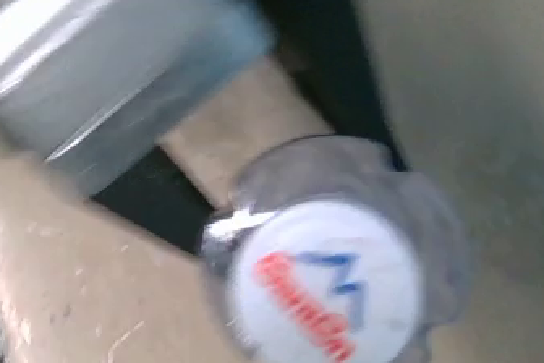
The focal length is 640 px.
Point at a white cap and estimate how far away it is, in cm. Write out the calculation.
Pixel: (326, 290)
Opposite edges: (256, 228), (397, 357)
Apparent size = √((397 - 256)² + (357 - 228)²) = 191 px
Real size ≈ 3.1 cm
Distance = focal length × real size / apparent size = 640 × 3.1 / 191 = 10.4 cm
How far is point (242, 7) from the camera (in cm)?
9.6
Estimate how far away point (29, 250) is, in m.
0.38
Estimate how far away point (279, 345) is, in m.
0.11
